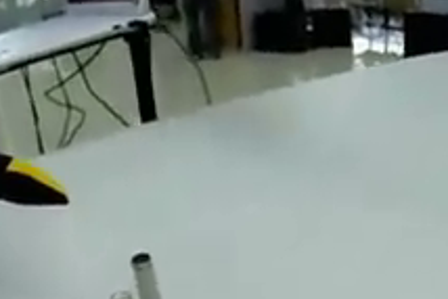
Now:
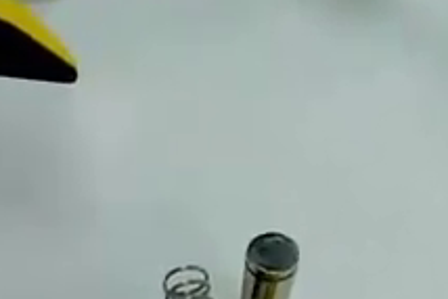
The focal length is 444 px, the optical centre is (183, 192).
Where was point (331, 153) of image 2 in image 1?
[198, 234]
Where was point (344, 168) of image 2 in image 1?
[205, 240]
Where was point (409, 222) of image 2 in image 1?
[243, 259]
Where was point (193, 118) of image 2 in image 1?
[116, 231]
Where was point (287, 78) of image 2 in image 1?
[173, 197]
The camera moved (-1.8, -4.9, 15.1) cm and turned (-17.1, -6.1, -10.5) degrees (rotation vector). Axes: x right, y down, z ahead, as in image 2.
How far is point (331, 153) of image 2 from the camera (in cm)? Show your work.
Match in image 1: (198, 234)
Lens distortion: too large to triangulate
Depth: about 20.7 cm
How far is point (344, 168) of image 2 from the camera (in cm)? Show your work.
Match in image 1: (205, 240)
Lens distortion: too large to triangulate
Depth: about 19.9 cm
